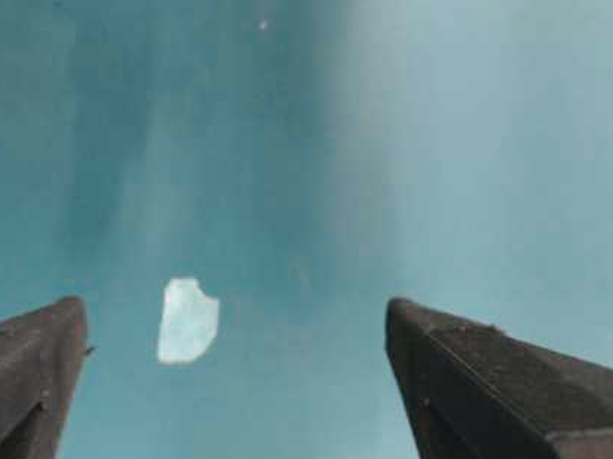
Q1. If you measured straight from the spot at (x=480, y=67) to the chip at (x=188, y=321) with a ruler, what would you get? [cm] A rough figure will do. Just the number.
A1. 8

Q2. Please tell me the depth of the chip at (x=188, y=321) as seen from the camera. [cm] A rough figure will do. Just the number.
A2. 19

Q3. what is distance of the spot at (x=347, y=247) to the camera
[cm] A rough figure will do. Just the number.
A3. 19

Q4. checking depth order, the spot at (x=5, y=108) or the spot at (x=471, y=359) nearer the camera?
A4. spot at (x=471, y=359)

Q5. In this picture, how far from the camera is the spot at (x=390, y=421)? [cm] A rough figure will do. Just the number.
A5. 19

